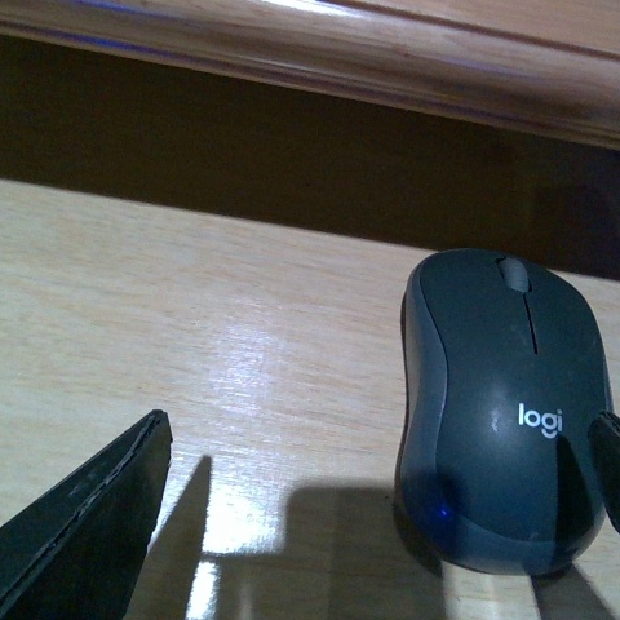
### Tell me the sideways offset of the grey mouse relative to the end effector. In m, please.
Roughly 0.036 metres to the right.

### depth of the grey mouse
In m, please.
Roughly 0.129 metres from the viewpoint.

